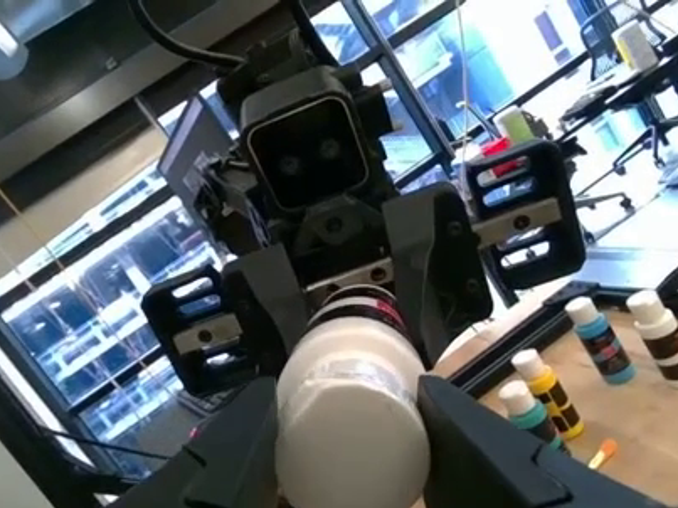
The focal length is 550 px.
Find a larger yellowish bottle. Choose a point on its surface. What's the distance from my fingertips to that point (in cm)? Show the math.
Where the fingertips would meet: pixel (351, 396), depth ≈ 10.9 cm
Larger yellowish bottle: pixel (529, 364), depth ≈ 56.1 cm
Ahead = object depth - fingertip depth = 56.1 - 10.9 = 45.2 cm
Right of the fingertips ≈ 22.7 cm
Down from the fingertips ≈ 4.4 cm
Total distance = √(ahead² + right² + down²) = √(45.2² + 22.7² + 4.4²) = 50.8 cm
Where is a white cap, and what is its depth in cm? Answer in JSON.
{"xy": [513, 394], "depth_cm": 52.3}
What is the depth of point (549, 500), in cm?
5.9
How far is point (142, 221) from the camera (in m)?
3.694
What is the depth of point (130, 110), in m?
3.584
